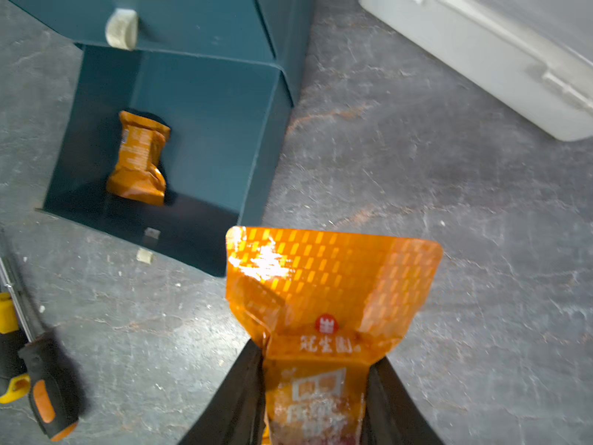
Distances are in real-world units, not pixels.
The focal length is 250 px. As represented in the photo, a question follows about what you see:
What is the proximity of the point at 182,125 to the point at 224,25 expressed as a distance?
14.6 centimetres

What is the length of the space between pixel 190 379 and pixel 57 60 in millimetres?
387

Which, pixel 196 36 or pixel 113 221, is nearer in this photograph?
pixel 196 36

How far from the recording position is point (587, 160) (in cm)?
21.6

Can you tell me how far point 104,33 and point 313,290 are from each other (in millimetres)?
250

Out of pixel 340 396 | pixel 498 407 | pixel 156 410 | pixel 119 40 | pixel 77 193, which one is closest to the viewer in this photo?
pixel 340 396

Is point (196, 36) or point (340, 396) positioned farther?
point (196, 36)

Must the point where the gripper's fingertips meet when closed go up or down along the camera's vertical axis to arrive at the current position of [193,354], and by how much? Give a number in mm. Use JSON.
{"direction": "down", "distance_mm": 82}

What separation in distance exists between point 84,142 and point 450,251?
0.36 meters

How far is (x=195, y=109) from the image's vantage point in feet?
0.91

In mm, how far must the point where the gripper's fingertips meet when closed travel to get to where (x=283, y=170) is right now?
195

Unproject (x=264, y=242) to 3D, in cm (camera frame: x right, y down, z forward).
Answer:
(-0.9, 0.5, 7.1)

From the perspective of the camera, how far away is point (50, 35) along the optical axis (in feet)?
1.03

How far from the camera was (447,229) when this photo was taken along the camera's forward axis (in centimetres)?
23.5

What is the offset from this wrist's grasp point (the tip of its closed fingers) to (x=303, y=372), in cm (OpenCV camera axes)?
(-0.3, -1.0, -2.7)

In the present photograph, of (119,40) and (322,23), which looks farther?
(322,23)

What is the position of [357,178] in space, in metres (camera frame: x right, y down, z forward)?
(0.063, -0.042, 0.250)

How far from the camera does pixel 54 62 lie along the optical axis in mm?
314

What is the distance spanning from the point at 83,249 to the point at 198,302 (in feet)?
0.49

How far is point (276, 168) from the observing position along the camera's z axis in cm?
26.4

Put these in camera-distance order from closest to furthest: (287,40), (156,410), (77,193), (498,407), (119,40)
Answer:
1. (119,40)
2. (287,40)
3. (498,407)
4. (77,193)
5. (156,410)

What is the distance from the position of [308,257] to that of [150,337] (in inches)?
11.34

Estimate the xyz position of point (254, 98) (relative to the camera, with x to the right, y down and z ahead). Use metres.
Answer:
(-0.044, -0.124, 0.266)

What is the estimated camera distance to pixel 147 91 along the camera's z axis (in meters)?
0.29

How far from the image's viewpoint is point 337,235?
0.07 m

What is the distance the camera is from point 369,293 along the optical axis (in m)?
0.07

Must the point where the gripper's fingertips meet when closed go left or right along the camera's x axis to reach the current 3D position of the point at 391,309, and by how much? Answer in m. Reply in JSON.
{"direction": "right", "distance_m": 0.023}
